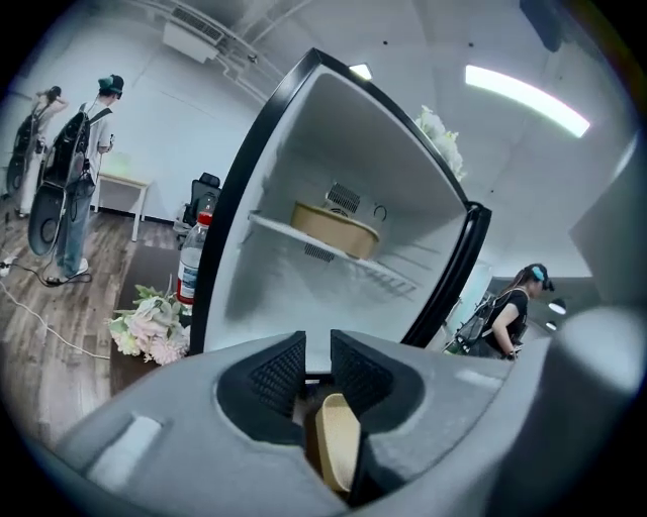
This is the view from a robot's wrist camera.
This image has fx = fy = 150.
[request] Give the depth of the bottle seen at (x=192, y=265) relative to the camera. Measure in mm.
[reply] 242 millimeters.
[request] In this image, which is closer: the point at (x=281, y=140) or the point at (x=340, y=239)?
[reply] The point at (x=281, y=140).
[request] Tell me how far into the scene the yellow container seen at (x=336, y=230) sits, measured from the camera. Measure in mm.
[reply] 225 millimeters.
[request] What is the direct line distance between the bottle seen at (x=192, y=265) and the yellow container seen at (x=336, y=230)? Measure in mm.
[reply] 274 millimeters.
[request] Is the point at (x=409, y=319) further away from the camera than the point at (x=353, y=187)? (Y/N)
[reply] N.
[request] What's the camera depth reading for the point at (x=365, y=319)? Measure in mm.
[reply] 413 millimeters.
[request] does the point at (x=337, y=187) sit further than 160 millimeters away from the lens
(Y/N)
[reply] Y.
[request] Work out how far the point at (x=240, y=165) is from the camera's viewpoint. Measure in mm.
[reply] 122 millimeters.
